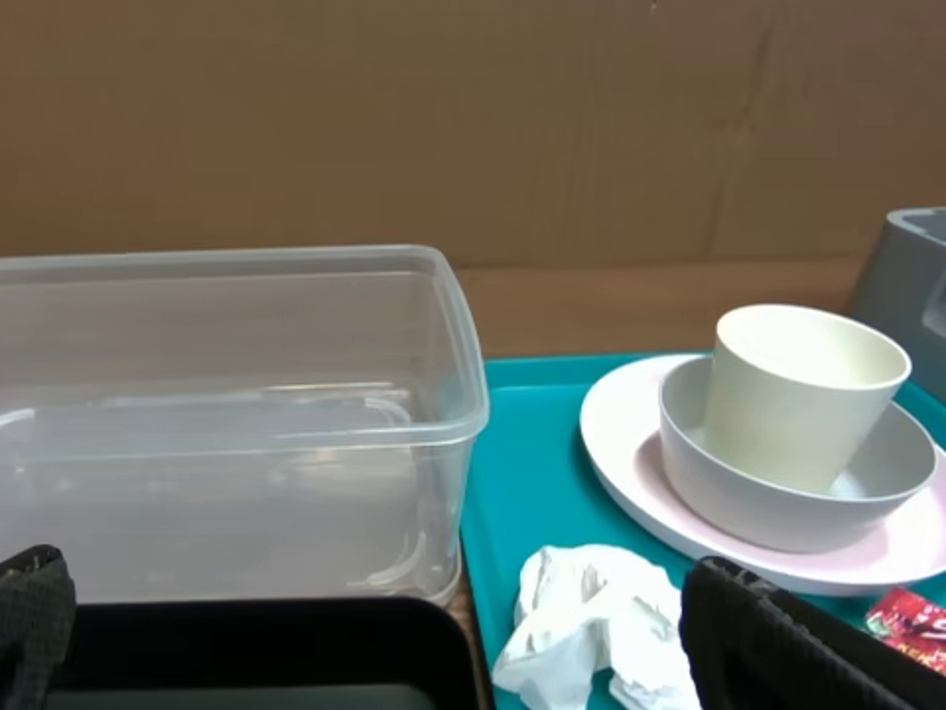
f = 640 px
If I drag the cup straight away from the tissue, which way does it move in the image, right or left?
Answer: Right
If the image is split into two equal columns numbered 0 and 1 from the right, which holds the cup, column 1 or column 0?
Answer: Column 0
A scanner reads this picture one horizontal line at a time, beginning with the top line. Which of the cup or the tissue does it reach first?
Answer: The cup
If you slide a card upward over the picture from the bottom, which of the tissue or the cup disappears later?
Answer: The cup
